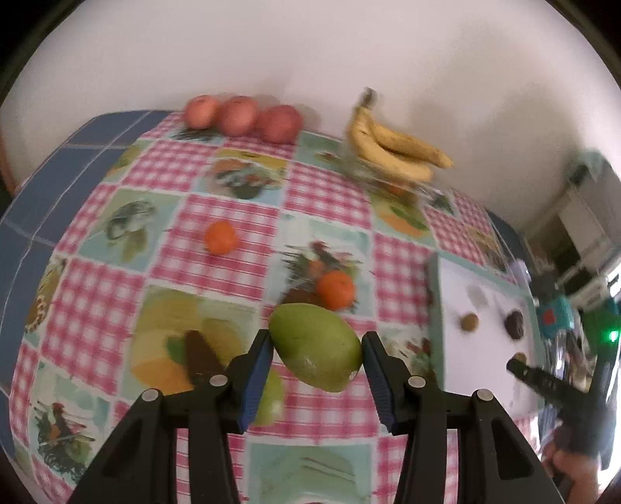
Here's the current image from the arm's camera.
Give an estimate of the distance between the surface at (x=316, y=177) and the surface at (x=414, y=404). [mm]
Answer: 332 millimeters
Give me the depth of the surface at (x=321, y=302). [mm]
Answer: 224 millimeters
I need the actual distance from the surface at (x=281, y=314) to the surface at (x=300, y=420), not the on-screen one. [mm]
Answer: 123 millimeters
